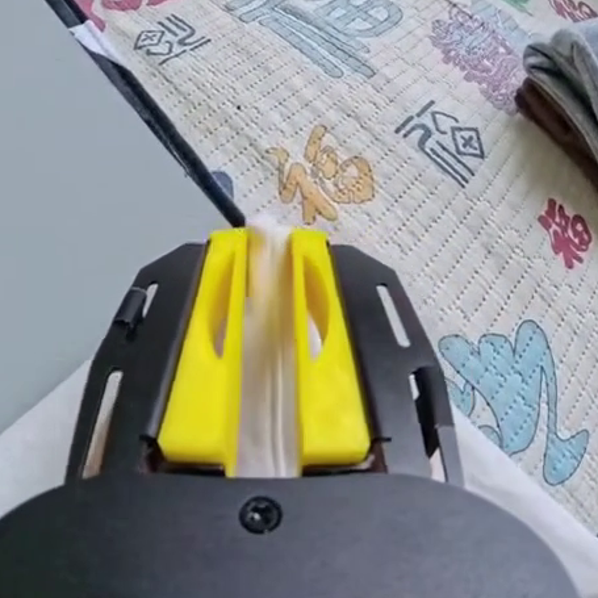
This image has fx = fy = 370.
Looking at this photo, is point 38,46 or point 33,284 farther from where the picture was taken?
point 38,46
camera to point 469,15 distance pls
approx. 455 millimetres
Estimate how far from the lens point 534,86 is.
approx. 367 millimetres
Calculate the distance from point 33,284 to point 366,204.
approx. 323 millimetres
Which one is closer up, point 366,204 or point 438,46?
point 366,204
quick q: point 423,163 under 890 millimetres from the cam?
yes
